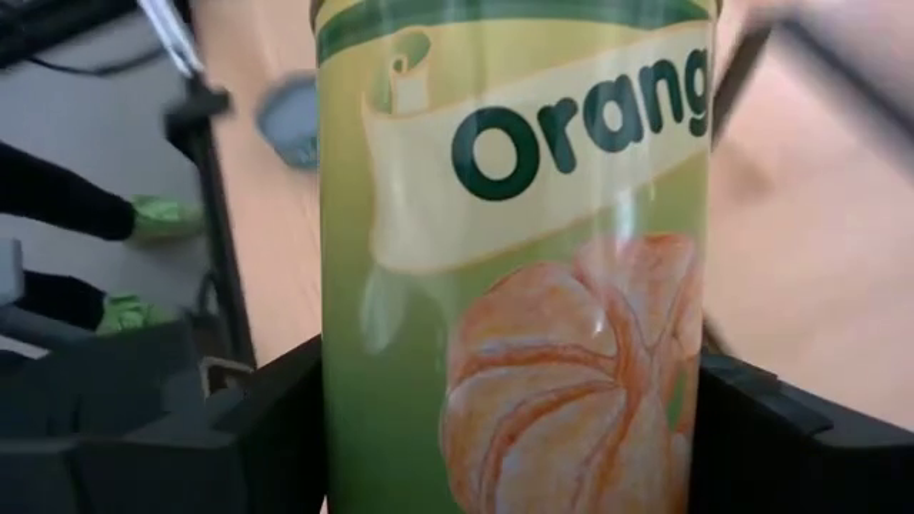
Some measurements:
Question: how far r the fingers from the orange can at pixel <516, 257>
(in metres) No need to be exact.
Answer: About 0.05 m.

